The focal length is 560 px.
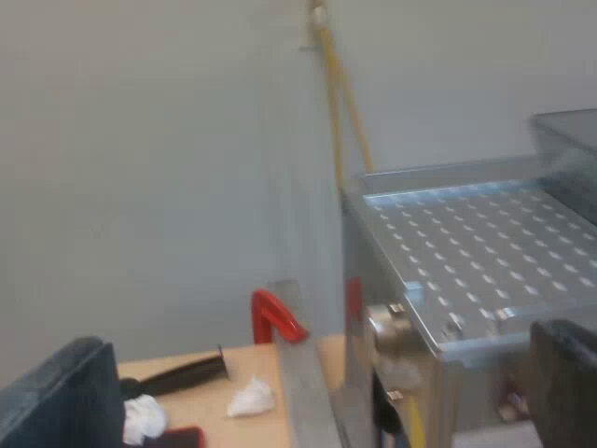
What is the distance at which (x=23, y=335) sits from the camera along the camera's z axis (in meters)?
0.88

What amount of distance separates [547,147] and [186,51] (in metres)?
0.44

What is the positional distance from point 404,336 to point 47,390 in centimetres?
27.7

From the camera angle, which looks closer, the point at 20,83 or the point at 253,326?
the point at 20,83

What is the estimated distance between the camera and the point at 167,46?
689 millimetres

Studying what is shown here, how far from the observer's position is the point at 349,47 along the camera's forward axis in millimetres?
698

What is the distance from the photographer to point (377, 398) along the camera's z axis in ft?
1.42

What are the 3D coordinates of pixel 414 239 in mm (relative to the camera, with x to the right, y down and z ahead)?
(77, 1, 400)

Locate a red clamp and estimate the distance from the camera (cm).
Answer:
[273,317], 76.5 cm

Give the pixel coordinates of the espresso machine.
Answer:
(439, 308)

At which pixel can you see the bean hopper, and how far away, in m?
(570,141), 0.413 m

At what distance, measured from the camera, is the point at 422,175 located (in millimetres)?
496

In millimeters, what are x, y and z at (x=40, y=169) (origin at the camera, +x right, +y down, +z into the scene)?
(-351, -91, 754)

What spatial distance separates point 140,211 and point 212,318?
20.0 centimetres

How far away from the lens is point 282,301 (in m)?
0.79

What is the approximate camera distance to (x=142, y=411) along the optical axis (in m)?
0.67

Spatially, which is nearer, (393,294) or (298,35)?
(393,294)

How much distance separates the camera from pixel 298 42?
69.6 cm

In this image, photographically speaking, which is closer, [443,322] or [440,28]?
[443,322]

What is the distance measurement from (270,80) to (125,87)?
18.0 cm

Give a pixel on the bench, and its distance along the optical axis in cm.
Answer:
(205, 397), 73.1 cm

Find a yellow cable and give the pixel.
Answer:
[335,100]
